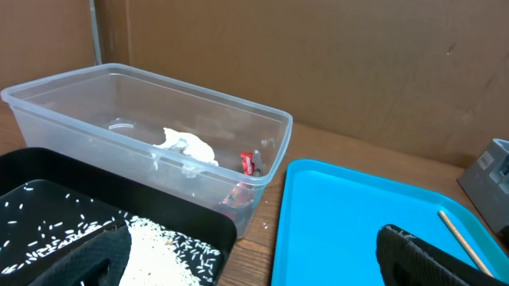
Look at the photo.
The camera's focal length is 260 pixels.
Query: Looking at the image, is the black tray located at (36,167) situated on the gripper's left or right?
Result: left
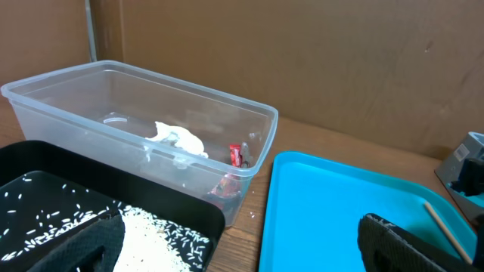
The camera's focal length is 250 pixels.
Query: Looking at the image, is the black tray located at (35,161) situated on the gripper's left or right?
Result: left
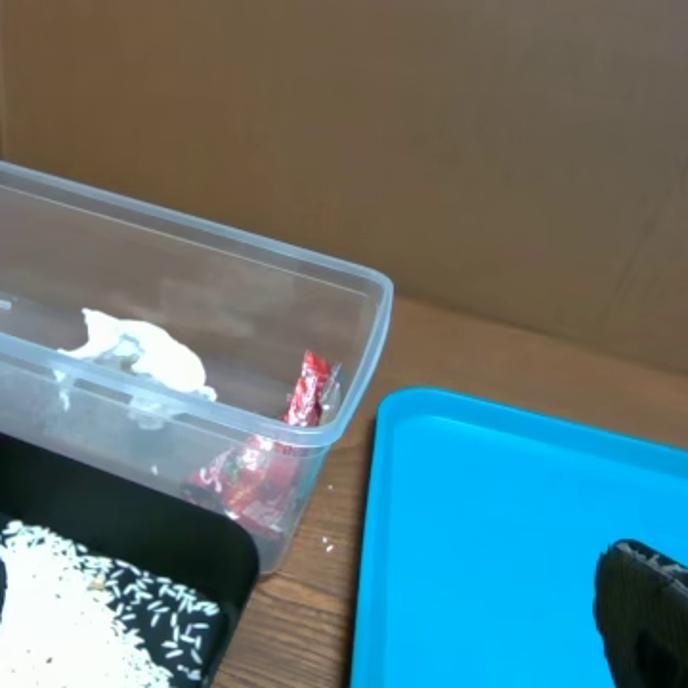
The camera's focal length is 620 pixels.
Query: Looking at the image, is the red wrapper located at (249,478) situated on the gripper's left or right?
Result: left
